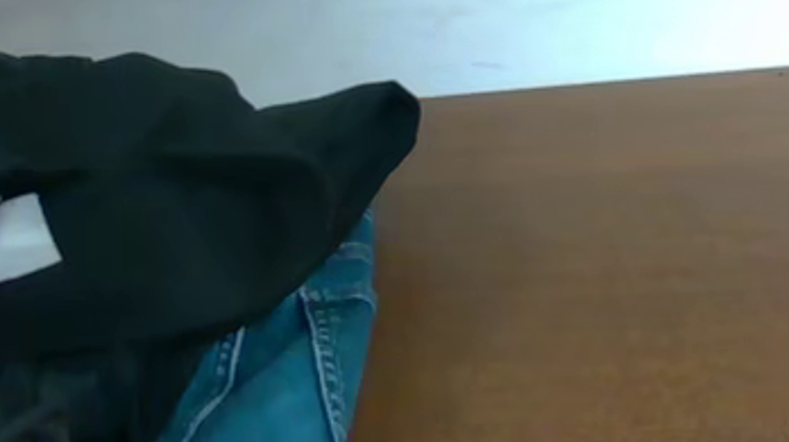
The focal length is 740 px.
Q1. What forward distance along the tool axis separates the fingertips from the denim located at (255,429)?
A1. 5.5 in

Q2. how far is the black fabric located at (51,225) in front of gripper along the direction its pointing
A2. 5.1 in

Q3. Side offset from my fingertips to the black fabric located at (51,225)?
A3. 4.8 in to the left

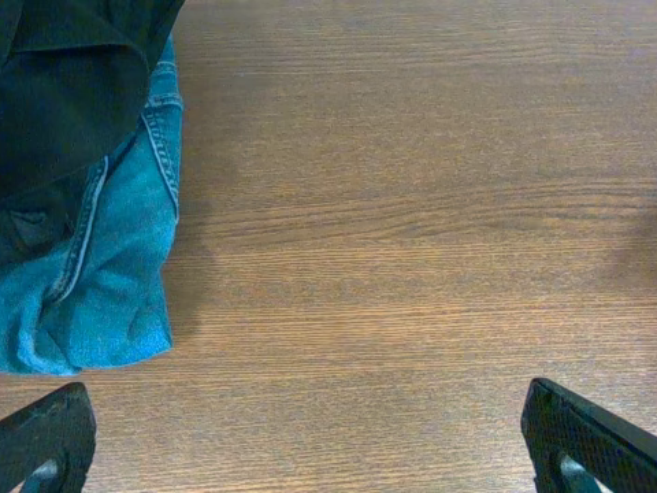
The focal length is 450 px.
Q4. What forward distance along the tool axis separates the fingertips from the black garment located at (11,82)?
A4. 6.9 in

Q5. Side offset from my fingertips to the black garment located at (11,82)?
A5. 6.2 in to the left

